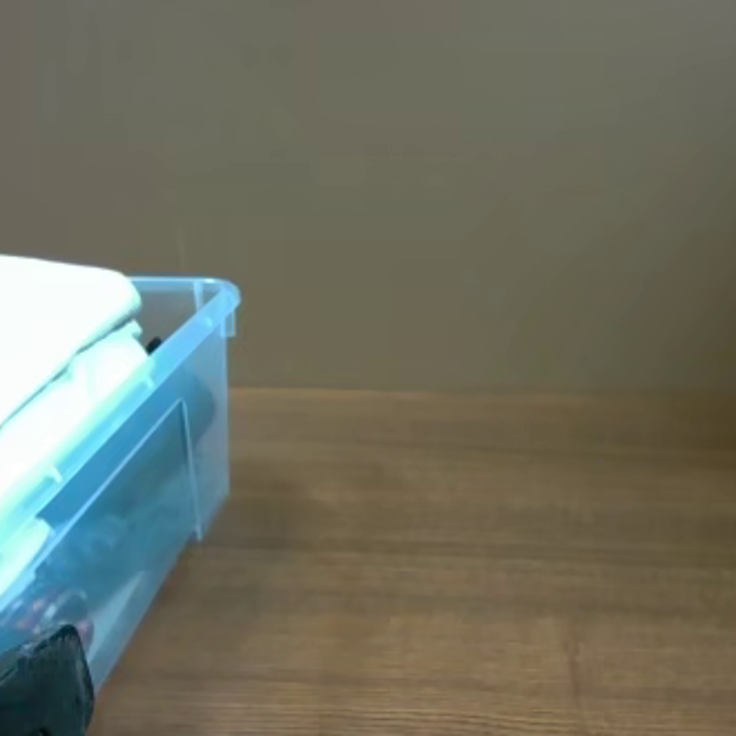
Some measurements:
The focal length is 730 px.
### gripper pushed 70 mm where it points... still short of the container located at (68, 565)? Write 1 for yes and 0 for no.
1

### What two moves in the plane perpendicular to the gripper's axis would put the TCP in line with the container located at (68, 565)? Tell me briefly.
Go 156 mm to the left and 109 mm down.

